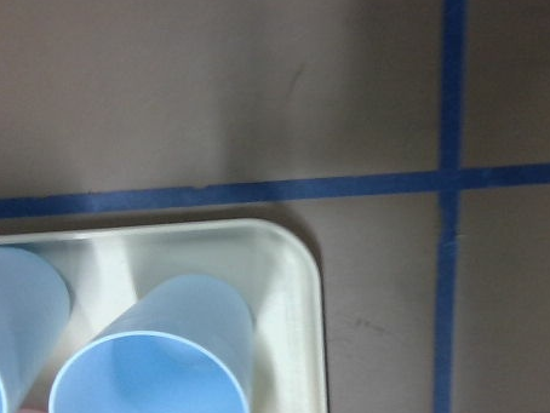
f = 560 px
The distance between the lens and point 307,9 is 24.3 cm.
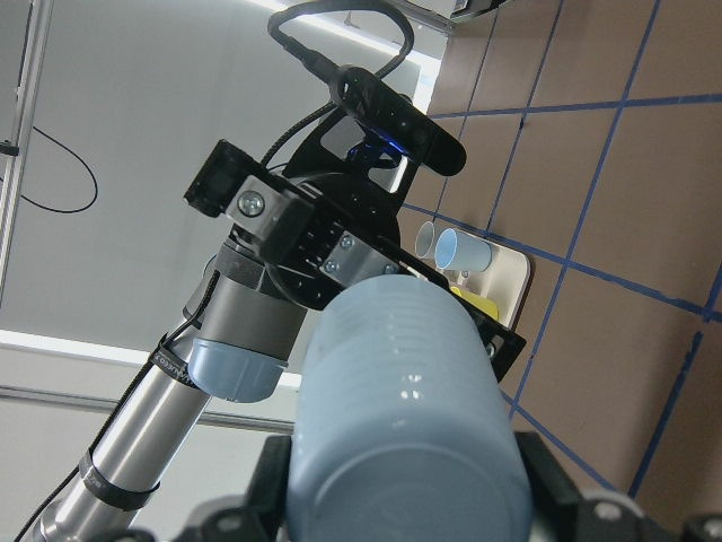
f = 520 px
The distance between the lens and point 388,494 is 11.1 cm.
